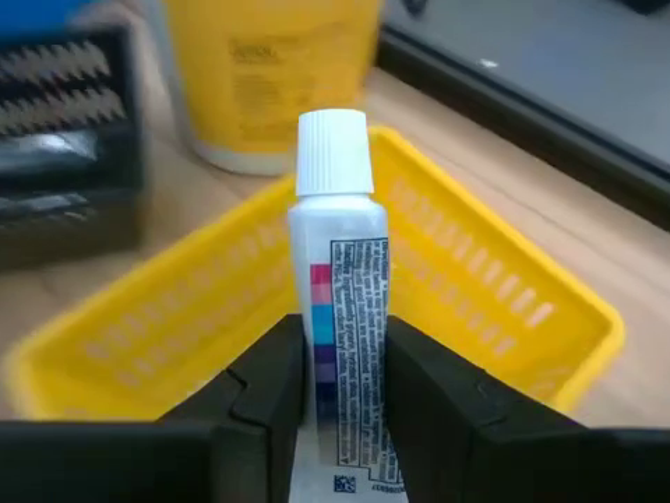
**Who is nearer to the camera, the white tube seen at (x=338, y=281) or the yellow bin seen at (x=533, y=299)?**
In the comparison between the white tube seen at (x=338, y=281) and the yellow bin seen at (x=533, y=299), the closer to the camera is the white tube.

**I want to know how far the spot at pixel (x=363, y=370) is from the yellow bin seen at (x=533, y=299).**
In the real scene, the spot at pixel (x=363, y=370) and the yellow bin seen at (x=533, y=299) are separated by 94 mm, point to point.

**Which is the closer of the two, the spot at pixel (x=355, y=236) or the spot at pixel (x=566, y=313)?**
In the comparison between the spot at pixel (x=355, y=236) and the spot at pixel (x=566, y=313), the closer to the camera is the spot at pixel (x=355, y=236).

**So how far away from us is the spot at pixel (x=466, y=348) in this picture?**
The estimated depth of the spot at pixel (x=466, y=348) from the camera is 192 mm.

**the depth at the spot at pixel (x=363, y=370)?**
The distance from the camera to the spot at pixel (x=363, y=370) is 94 mm.

